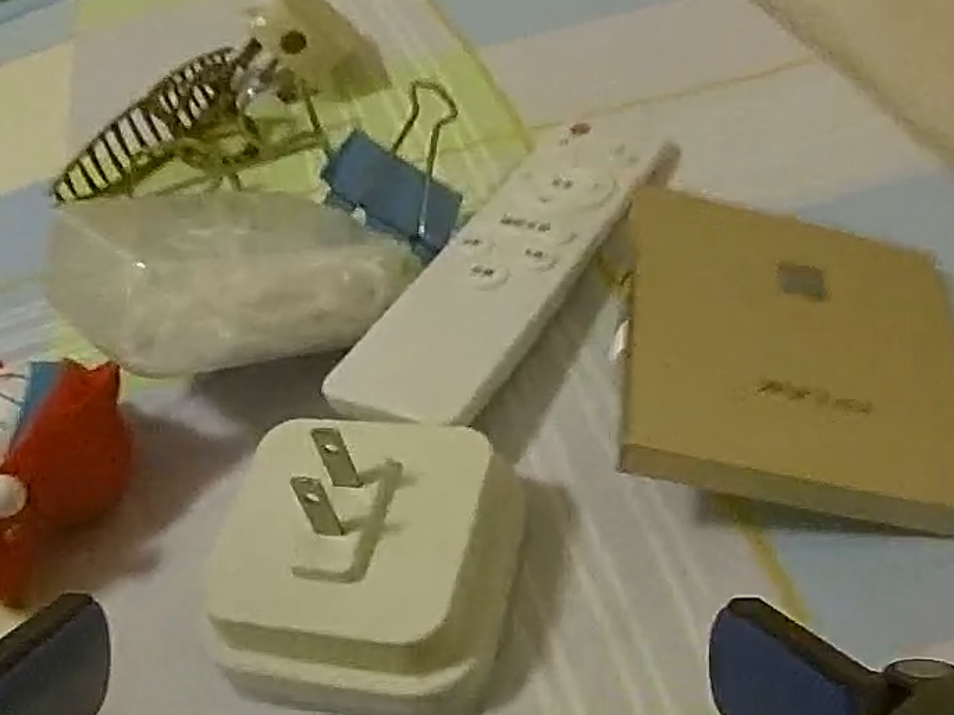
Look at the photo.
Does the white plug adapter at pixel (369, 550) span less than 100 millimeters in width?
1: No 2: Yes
2
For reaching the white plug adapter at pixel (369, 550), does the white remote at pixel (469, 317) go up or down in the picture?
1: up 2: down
2
